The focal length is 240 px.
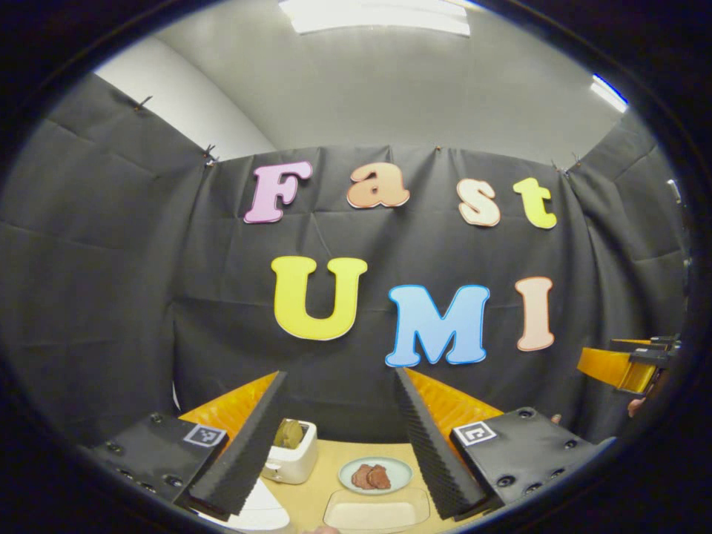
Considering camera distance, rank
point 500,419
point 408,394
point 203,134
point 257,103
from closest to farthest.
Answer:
point 500,419
point 408,394
point 203,134
point 257,103

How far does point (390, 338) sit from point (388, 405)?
0.28 metres

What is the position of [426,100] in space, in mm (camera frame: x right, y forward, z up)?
(711, 1668, 1808)

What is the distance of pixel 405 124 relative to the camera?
2.02 metres

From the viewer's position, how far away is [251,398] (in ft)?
0.33

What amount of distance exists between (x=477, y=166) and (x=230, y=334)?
132.0 centimetres

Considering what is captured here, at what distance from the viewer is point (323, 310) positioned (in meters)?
0.81

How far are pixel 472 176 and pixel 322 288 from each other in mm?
825

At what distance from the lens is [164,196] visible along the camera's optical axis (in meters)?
0.77

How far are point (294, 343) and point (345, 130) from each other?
244.8cm

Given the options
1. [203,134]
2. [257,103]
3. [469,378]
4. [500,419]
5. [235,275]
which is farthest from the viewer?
[257,103]

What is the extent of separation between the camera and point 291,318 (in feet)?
2.63

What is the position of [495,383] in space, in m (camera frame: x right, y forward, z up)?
(0.504, 0.635, -0.459)

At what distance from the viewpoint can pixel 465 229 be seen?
81.1cm

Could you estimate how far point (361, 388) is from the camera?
0.72 meters

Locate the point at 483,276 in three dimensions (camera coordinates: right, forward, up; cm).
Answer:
(45.2, 75.5, -3.5)

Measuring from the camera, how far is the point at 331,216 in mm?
907

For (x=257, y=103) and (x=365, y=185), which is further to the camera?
(x=257, y=103)

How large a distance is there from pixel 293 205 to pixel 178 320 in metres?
0.78

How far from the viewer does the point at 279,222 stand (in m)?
0.93

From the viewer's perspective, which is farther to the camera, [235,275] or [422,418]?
[235,275]

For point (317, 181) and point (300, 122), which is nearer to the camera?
point (317, 181)

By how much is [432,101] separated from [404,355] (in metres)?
2.40
